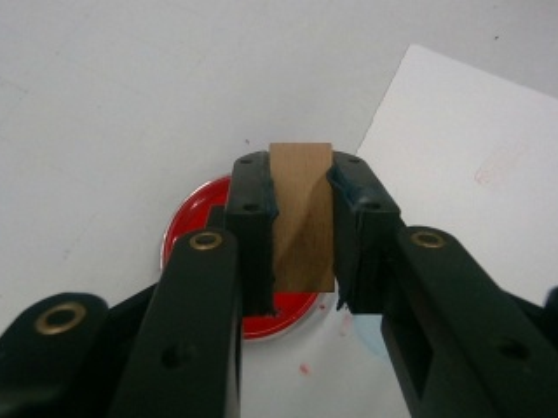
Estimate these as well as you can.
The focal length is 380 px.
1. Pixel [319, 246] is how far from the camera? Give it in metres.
That's 0.099 m.
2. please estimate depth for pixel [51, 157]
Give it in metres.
Approximately 0.205 m.
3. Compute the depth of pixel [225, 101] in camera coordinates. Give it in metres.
0.207 m, roughly.
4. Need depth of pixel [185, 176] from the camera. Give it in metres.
It's roughly 0.197 m from the lens.
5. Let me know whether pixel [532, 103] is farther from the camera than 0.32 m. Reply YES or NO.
NO
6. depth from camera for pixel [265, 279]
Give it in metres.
It's 0.084 m away.
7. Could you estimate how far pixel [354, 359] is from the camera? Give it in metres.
Around 0.170 m.
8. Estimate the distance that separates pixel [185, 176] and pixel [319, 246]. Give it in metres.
My estimate is 0.118 m.
